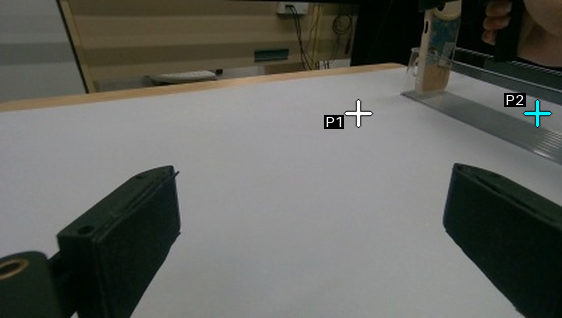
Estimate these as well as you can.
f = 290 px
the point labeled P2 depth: 38 centimeters
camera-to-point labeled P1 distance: 40 centimeters
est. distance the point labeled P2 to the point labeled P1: 24 centimeters
